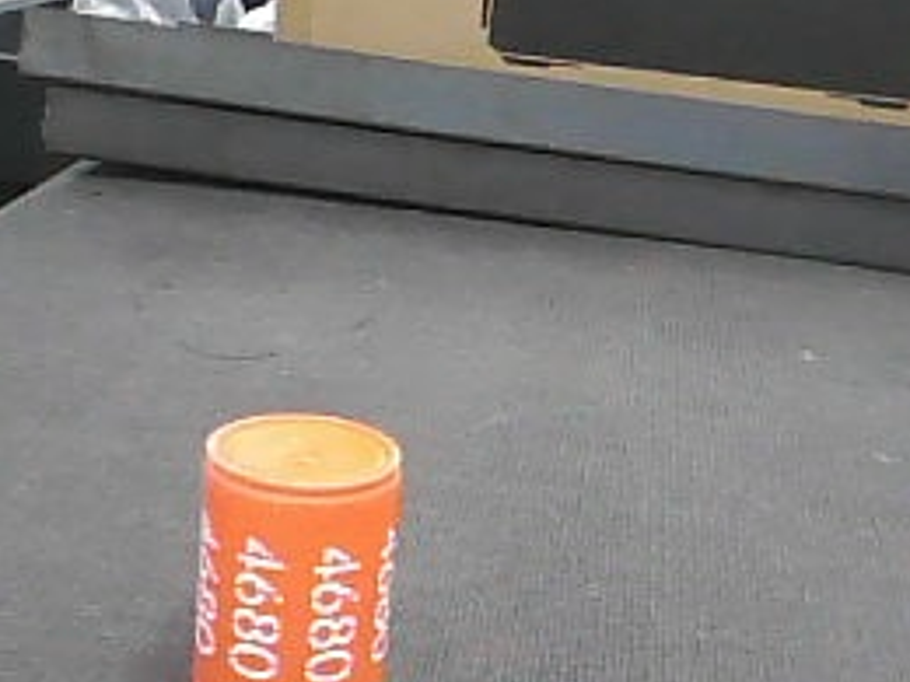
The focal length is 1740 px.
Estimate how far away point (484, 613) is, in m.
0.507
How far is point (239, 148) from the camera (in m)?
0.945
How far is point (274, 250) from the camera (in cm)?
84.7
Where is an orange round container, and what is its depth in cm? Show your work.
Position in the image: (302, 487)
Opposite edges: (198, 594), (390, 610)
Apparent size = √((390 - 198)² + (610 - 594)²) = 193 px
Actual size ≈ 4.4 cm
Depth = focal length · actual size / apparent size = 1740 · 4.4 / 193 = 39.7 cm
